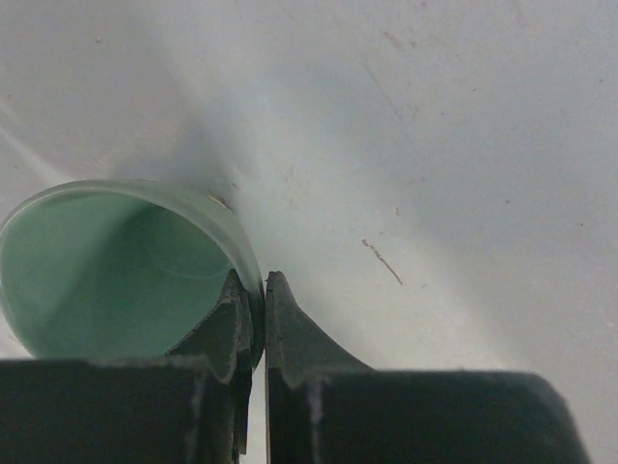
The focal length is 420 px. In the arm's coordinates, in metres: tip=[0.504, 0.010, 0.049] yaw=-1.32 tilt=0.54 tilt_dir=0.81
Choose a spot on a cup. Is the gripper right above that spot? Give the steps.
Cup: at (110, 256)
Going straight down, the gripper lands at: (284, 237)
Offset right in the picture ≈ -0.065 m
Offset up in the picture ≈ -0.003 m
Picture right, in the arm's axes = (cos(yaw), sin(yaw)) = (cos(-1.32), sin(-1.32)) = (0.248, -0.969)
Picture up, in the arm's axes = (-sin(yaw), cos(yaw)) = (0.969, 0.248)
Move = offset right * picture right + offset up * picture up = -0.065 * (0.248, -0.969) + (-0.003) * (0.969, 0.248) = (-0.019, 0.062) m
Target = tip + move = (0.504, 0.010) + (-0.019, 0.062) = (0.485, 0.072) m
Distance to move = sqrt((-0.019)^2 + 0.062^2) = 0.065 m
Lined up (within 0.02 m)? 0.065 >= 0.02, so no
